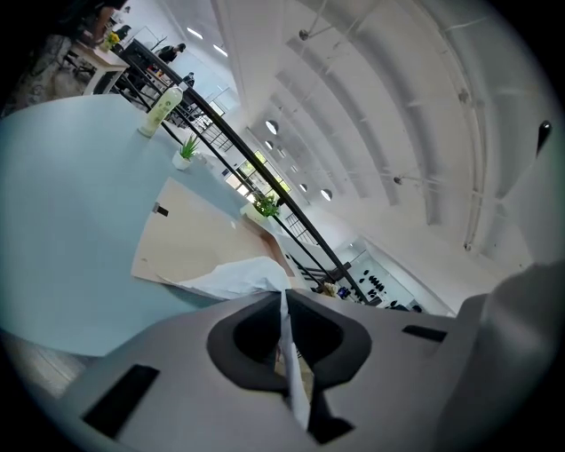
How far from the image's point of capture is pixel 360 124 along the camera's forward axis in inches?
109.65

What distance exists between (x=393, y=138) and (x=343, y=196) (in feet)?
13.156

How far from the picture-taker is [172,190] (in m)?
0.303

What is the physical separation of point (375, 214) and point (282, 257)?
201.21 inches

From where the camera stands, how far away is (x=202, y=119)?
4388 millimetres

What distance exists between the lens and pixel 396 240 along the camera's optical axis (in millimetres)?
3219

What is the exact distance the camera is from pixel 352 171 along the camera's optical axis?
484.9 cm

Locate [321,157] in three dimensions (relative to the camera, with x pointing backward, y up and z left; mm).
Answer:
(-5736, 3197, -1797)

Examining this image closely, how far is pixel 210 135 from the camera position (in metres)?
4.788

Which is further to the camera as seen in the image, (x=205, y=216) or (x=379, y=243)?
(x=379, y=243)

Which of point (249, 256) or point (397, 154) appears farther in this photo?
point (397, 154)

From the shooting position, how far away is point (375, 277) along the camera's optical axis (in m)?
4.521

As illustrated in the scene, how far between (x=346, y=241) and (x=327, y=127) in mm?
4284

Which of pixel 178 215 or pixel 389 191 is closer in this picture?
pixel 178 215

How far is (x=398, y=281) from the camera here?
3823 mm

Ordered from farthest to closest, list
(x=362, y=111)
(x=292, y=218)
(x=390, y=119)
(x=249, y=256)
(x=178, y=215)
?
(x=292, y=218), (x=362, y=111), (x=390, y=119), (x=249, y=256), (x=178, y=215)

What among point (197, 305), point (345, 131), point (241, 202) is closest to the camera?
point (197, 305)

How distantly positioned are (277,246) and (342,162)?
5334 millimetres

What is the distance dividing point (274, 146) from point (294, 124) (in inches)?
67.94

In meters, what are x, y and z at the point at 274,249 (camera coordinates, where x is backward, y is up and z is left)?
(-0.626, -0.109, 0.036)

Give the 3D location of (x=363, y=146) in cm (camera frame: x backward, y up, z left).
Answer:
(-335.1, 239.7, -245.3)

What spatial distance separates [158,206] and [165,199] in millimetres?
40

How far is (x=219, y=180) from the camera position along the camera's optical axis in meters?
0.698
